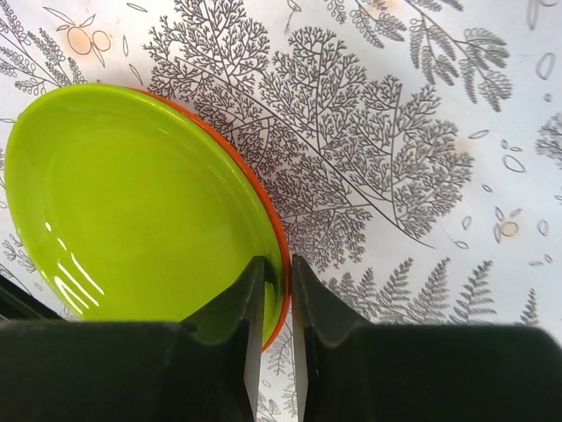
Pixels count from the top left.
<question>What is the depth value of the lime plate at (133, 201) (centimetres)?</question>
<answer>~16.7 cm</answer>
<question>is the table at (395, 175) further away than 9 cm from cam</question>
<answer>Yes</answer>
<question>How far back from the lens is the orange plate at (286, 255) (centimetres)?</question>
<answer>~13.9 cm</answer>
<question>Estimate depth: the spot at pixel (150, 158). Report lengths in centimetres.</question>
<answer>~15.2 cm</answer>
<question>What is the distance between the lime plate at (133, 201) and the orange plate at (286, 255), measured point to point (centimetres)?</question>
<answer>~8.2 cm</answer>
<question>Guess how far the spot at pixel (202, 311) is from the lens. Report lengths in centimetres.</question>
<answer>~8.4 cm</answer>
